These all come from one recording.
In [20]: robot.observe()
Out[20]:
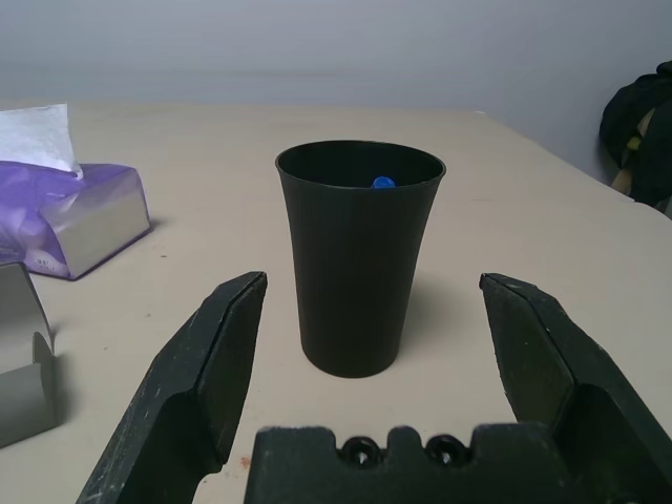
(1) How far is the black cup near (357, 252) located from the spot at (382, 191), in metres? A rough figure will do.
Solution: 0.03
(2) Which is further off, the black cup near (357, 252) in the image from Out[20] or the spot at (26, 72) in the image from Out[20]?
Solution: spot at (26, 72) in the image from Out[20]
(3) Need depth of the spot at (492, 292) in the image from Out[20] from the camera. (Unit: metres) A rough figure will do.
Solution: 0.12
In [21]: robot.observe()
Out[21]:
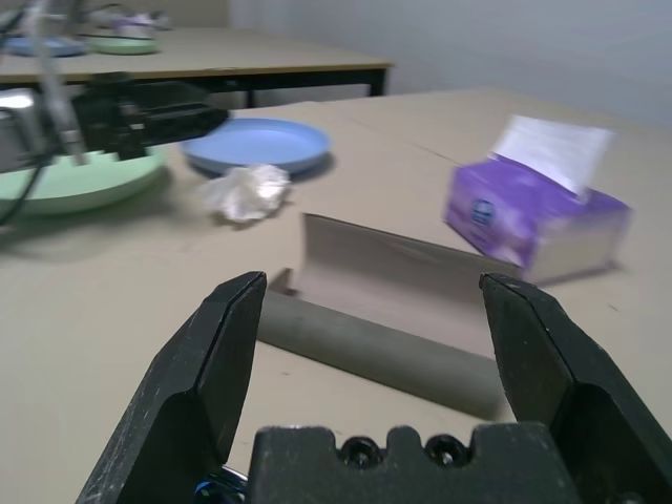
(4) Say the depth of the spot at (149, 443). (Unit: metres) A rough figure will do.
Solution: 0.07
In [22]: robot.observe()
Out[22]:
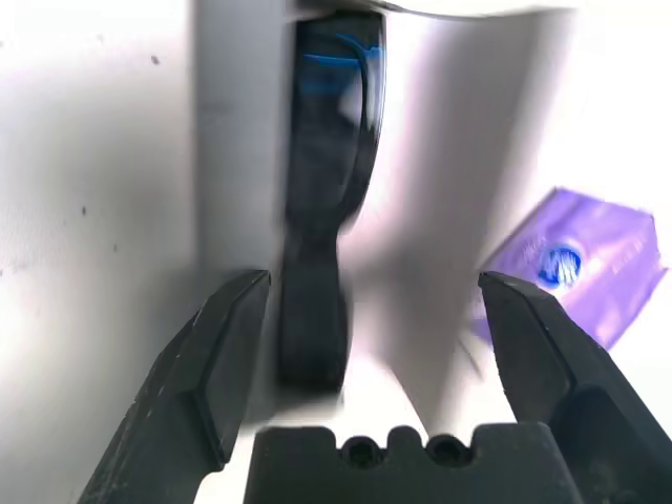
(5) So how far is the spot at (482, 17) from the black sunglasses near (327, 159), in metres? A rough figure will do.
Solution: 0.11
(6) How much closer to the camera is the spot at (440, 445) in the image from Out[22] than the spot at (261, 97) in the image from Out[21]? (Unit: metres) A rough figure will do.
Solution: 2.18
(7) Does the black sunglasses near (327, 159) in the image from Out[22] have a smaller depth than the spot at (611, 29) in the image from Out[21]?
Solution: Yes.
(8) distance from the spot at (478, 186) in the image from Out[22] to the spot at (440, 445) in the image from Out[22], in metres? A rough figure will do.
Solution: 0.18
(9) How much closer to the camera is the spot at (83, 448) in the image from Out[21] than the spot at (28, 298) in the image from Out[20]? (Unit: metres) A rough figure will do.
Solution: 0.06
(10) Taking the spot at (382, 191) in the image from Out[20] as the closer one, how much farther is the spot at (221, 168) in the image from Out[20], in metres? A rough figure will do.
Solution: 0.40
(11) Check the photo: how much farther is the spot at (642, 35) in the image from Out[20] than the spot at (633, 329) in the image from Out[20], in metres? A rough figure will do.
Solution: 0.97
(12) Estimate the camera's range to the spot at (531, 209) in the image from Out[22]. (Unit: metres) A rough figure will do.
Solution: 0.27
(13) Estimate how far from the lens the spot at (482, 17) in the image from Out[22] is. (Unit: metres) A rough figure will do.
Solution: 0.18
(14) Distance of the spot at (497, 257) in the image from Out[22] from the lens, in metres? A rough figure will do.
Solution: 0.26
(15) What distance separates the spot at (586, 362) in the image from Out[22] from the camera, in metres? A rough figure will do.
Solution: 0.08
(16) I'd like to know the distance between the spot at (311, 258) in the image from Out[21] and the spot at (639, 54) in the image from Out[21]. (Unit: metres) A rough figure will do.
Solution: 1.30
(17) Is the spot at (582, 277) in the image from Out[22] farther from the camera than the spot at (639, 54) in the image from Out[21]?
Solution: No.
